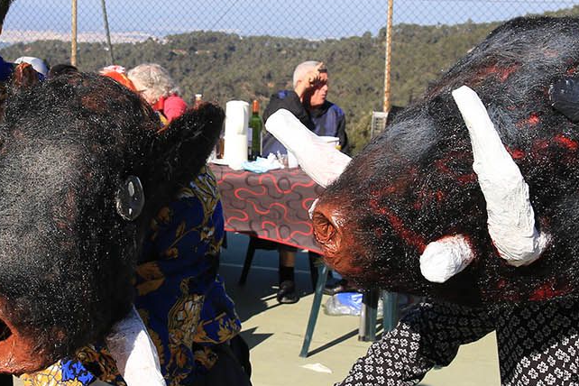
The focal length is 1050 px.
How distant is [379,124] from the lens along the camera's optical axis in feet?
23.0

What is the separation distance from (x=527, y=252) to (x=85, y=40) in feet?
27.8

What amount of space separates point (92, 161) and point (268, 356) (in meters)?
4.08

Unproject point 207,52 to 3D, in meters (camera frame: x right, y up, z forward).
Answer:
(-1.19, 2.04, 15.16)

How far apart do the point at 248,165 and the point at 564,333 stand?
15.5 ft

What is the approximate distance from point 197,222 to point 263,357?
349 centimetres

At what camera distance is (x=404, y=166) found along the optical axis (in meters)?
1.55

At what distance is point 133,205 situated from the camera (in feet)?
5.81

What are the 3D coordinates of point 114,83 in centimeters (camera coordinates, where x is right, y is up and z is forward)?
(-32, 20, 190)

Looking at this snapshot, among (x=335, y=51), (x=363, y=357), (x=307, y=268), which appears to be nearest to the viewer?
(x=363, y=357)

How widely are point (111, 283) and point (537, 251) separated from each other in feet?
2.16

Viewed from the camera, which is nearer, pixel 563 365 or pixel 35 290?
pixel 35 290

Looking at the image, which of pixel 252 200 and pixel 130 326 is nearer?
pixel 130 326

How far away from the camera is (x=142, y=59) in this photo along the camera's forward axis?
1508 centimetres

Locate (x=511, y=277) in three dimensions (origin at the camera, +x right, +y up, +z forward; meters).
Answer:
(0.32, -0.12, 1.61)

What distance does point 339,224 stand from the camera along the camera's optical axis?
1.53 metres

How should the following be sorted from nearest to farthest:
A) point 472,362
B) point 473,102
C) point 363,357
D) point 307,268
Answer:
point 473,102 < point 363,357 < point 472,362 < point 307,268

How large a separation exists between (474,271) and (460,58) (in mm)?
401

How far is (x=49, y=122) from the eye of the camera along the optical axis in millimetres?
1745

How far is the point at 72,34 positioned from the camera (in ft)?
30.6

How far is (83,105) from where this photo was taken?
179cm

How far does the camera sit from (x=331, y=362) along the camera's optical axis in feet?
18.5

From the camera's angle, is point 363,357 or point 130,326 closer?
point 130,326
